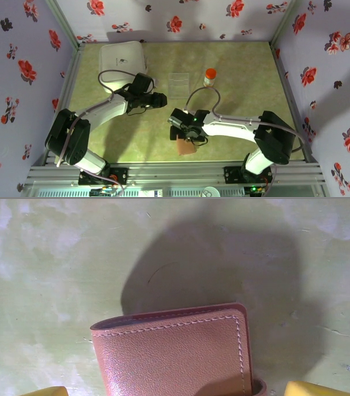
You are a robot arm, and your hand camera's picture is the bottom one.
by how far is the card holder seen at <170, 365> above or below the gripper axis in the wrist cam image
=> up by 0.008 m
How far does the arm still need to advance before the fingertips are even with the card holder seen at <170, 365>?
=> 0.010 m
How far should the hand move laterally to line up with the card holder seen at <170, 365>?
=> left by 0.002 m
